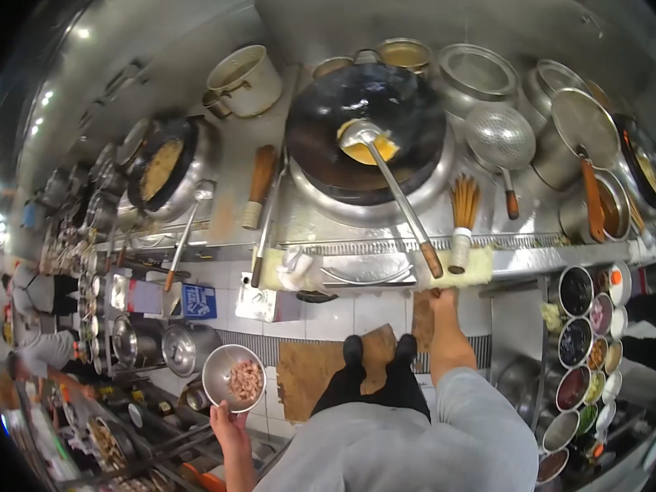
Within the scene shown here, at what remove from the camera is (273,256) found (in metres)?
0.77

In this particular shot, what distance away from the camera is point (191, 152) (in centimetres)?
97.3

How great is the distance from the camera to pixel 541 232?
0.61m

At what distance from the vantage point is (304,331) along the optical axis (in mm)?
1569

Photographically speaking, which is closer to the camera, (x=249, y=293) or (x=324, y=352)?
(x=249, y=293)

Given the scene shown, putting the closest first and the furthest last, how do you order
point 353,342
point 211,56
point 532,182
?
point 532,182
point 211,56
point 353,342

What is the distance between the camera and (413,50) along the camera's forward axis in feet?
2.44

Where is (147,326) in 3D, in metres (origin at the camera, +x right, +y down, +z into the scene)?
(-1.672, 0.728, 1.791)

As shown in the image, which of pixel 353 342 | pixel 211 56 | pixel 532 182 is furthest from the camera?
pixel 353 342

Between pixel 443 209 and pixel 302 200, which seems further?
pixel 302 200

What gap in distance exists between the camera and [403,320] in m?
1.43

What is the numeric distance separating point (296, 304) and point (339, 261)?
2.772 feet

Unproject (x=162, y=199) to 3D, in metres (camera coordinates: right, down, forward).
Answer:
(-0.785, -0.218, 0.983)

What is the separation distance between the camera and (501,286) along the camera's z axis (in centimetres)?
96.0

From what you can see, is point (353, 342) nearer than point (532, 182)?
No

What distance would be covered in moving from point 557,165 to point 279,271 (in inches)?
39.28

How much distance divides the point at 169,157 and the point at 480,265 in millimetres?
1330

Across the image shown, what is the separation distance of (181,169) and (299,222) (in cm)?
65.2

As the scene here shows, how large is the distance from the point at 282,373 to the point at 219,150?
143.2 centimetres

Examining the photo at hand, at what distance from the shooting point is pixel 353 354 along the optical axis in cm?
140.3

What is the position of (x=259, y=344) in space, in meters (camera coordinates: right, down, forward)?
(-0.498, 0.701, 1.662)

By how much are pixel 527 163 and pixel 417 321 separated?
41.61 inches

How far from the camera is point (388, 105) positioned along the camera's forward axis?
2.231 ft
